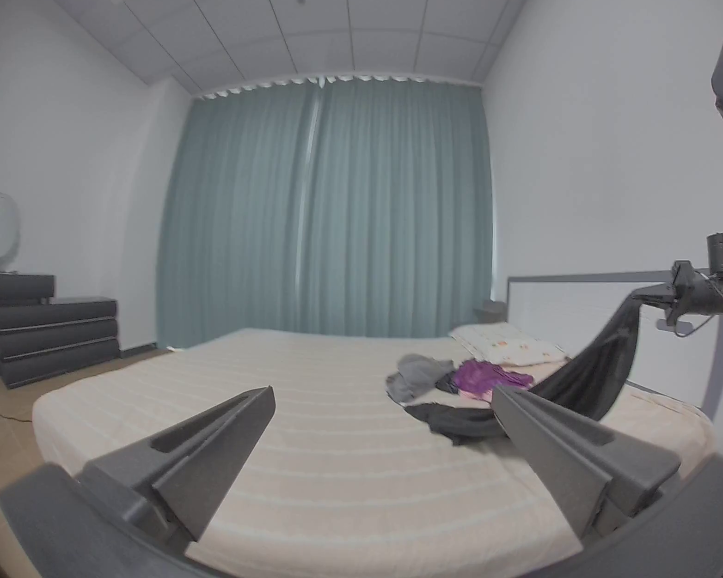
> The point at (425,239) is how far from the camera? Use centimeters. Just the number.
195.0
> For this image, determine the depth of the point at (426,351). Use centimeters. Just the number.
132.1
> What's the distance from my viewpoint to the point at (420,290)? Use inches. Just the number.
77.6
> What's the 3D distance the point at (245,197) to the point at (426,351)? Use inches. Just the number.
79.9
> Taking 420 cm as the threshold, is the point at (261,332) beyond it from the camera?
No.
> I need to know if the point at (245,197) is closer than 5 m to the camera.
Yes.
